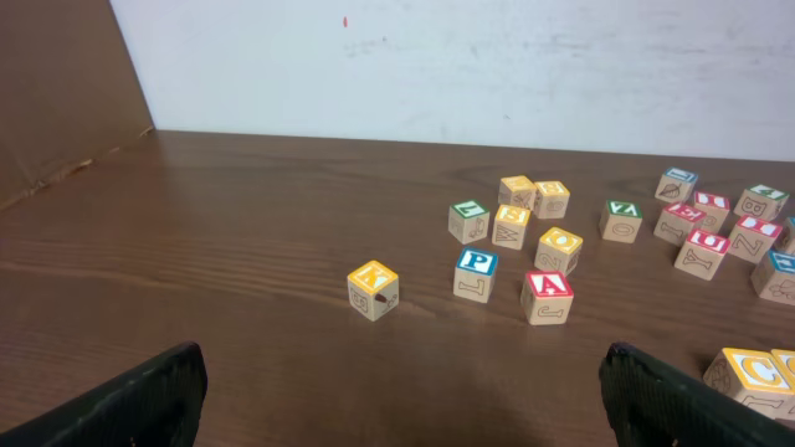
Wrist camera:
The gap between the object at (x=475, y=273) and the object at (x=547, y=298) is 0.8 inches.
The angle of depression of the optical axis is 34°.
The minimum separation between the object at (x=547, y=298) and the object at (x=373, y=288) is 3.8 inches.
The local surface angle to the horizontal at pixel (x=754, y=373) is 1°.
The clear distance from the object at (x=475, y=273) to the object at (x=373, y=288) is 1.8 inches.
